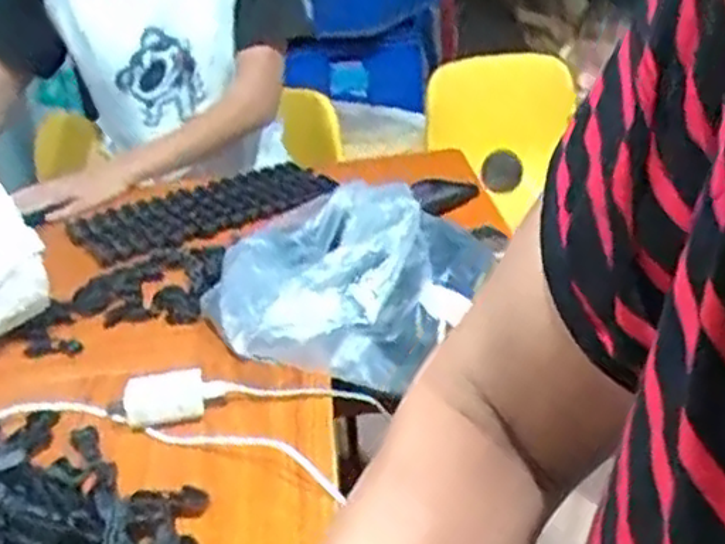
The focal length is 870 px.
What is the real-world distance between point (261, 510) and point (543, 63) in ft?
5.317

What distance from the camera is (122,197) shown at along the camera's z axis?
1.160 meters

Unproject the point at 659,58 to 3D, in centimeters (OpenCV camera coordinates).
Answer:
(8.4, -6.0, 24.1)

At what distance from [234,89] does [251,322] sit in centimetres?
71.0

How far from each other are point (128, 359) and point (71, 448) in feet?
0.453

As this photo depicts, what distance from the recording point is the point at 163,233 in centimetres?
99.2

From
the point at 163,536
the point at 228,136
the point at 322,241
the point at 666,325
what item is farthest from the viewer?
the point at 228,136

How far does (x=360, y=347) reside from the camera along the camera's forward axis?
2.193 ft

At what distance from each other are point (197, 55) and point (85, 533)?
0.913 meters

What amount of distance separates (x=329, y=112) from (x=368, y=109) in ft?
3.062

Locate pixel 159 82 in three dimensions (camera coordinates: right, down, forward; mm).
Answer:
(-298, -278, 1290)

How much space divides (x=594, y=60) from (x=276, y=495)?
830 mm

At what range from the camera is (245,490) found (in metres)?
0.557

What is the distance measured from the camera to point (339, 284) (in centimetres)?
63.3

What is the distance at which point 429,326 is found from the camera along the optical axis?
27.42 inches

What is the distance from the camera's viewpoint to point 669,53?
0.239 meters

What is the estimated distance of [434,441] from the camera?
0.332 m

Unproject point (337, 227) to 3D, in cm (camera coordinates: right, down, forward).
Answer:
(-2.3, -4.2, 82.3)

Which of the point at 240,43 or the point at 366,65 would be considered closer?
the point at 240,43

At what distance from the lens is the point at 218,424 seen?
0.628 meters

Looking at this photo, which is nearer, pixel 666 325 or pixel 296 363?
pixel 666 325

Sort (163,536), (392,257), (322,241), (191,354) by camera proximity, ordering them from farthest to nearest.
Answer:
(322,241) → (191,354) → (392,257) → (163,536)
